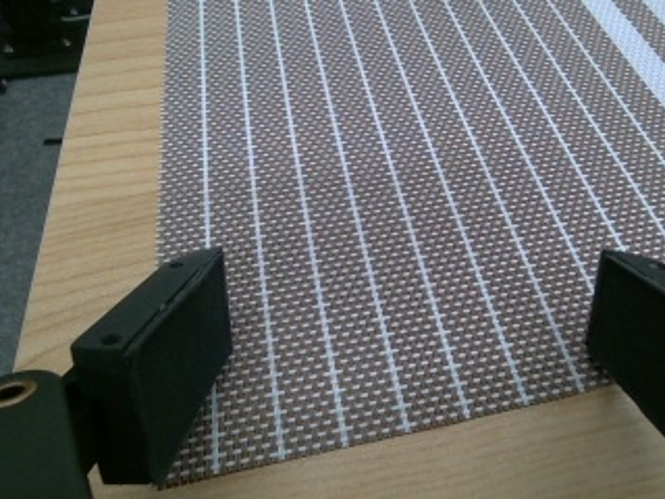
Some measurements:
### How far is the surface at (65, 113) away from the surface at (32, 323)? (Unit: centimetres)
Roughly 118.3 cm.

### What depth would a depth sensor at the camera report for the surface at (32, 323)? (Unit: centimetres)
Roughly 11.0 cm.

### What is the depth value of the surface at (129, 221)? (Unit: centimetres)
Roughly 12.3 cm.

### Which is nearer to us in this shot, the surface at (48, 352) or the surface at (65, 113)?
The surface at (48, 352).

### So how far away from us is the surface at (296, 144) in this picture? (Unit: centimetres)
Roughly 13.2 cm.

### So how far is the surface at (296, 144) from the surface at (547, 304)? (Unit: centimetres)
Roughly 8.0 cm.

